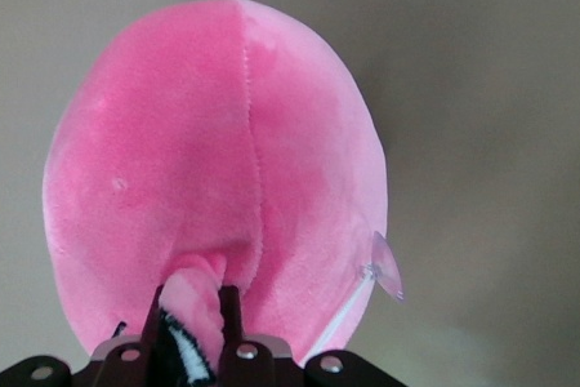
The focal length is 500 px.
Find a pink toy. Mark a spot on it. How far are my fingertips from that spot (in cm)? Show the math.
Where the fingertips would meet: at (198, 312), depth ≈ 16.4 cm
Pink toy: at (215, 160), depth ≈ 16.7 cm
Ahead = object depth - fingertip depth = 16.7 - 16.4 = 0.3 cm
Right of the fingertips ≈ 0.6 cm
Down from the fingertips ≈ -5.0 cm
Distance = √(ahead² + right² + down²) = √(0.3² + 0.6² + (-5.0)²) = 5.0 cm
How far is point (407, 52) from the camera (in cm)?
49.2
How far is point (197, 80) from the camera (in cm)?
17.4
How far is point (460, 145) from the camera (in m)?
0.55
